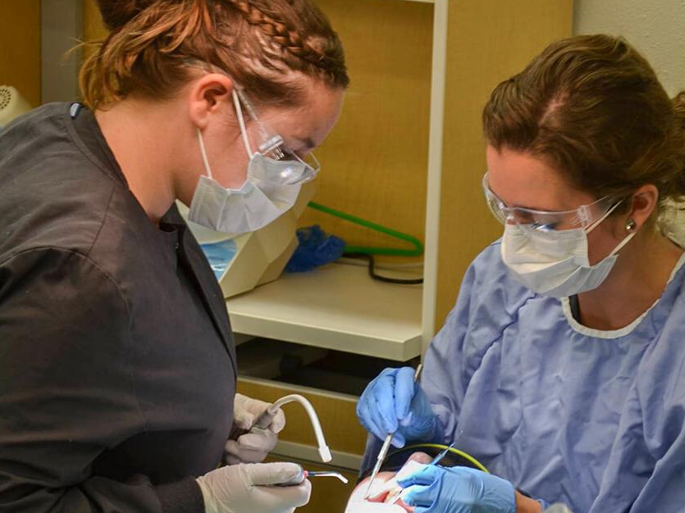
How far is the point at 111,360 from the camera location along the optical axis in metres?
1.11

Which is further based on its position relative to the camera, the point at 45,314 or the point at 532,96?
the point at 532,96

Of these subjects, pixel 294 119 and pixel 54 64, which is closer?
pixel 294 119

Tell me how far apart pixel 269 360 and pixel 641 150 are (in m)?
1.02

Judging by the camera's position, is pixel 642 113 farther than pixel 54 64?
No

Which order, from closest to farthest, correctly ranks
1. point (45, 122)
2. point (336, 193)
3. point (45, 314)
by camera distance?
point (45, 314)
point (45, 122)
point (336, 193)

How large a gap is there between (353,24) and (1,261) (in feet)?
4.64

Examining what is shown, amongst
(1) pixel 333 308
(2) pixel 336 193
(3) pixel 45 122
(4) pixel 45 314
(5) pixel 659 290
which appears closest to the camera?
(4) pixel 45 314

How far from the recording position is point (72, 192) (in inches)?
45.0

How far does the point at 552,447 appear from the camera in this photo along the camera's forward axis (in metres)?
1.49

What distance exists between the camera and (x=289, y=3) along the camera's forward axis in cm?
129

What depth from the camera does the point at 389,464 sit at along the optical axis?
1.66 m

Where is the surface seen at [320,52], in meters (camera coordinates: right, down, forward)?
(-0.03, -0.24, 1.30)

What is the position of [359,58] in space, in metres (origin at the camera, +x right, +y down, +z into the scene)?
(0.04, -0.43, 2.36)

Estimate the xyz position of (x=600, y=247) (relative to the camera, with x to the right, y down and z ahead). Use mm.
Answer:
(347, -13, 1458)

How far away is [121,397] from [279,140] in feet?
1.23

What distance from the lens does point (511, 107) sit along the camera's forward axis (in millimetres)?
1444

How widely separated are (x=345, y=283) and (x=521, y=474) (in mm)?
825

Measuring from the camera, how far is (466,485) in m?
1.35

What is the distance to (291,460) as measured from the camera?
2028 mm

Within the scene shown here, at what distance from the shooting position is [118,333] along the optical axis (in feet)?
3.64

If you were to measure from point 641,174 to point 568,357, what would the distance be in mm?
285

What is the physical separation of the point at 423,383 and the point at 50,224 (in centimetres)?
78
